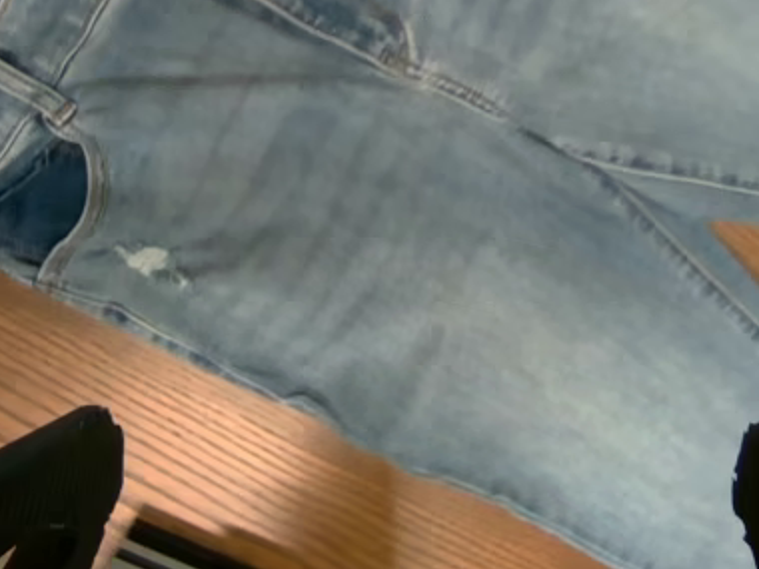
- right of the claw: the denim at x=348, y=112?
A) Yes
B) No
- B
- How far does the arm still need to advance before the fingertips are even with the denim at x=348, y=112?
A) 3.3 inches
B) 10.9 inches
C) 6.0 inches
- B
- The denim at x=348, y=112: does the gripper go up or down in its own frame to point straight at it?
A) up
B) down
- B
